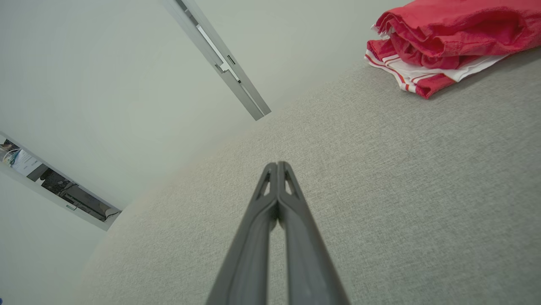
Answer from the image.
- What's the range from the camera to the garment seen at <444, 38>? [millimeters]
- around 202 millimeters
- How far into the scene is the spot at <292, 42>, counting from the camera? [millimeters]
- around 680 millimeters
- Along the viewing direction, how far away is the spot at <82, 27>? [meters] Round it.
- around 0.65 meters
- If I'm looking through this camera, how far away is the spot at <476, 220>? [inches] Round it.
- around 6 inches
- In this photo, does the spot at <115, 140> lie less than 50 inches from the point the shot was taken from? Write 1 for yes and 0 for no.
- 1
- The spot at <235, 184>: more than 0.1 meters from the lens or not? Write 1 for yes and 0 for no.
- 1
